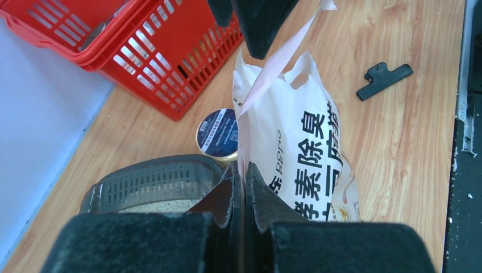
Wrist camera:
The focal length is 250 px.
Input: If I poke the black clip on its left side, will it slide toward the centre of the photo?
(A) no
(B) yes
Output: (A)
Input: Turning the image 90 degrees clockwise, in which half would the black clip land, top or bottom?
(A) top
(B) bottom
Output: (B)
